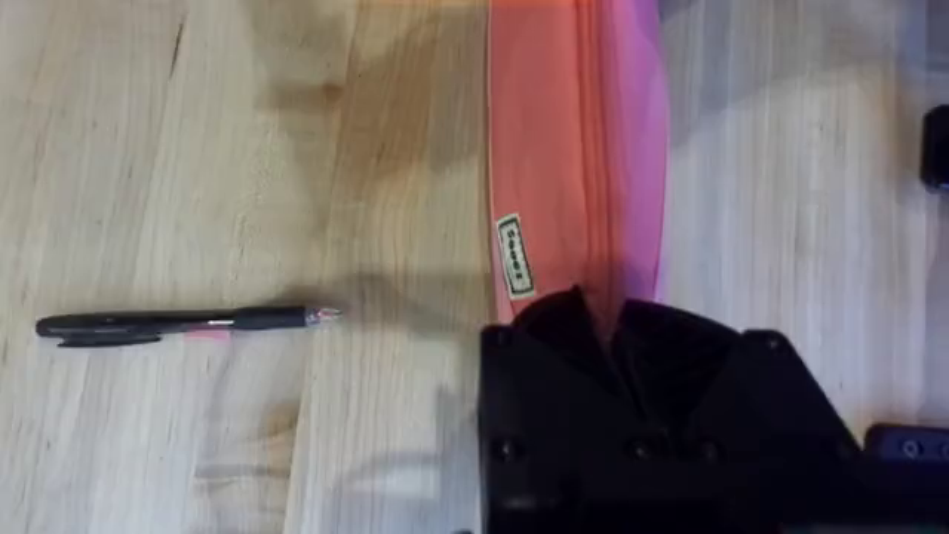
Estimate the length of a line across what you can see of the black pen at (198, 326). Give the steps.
Actual size ~ 13.4 cm
Edge pixels: (37, 332), (322, 322)
Apparent size = sqrt((322 - 37)**2 + (332 - 322)**2) = 285 px
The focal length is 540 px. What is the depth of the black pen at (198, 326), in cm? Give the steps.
Distance from the camera = focal length * actual size / apparent size = 540 * 13.4 / 285 = 25.4 cm
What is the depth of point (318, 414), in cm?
26.7
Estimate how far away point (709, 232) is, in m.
0.288
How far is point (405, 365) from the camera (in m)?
0.272
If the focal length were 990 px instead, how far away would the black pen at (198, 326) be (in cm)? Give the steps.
Distance from the camera = focal length * actual size / apparent size = 990 * 13.4 / 285 = 46.5 cm
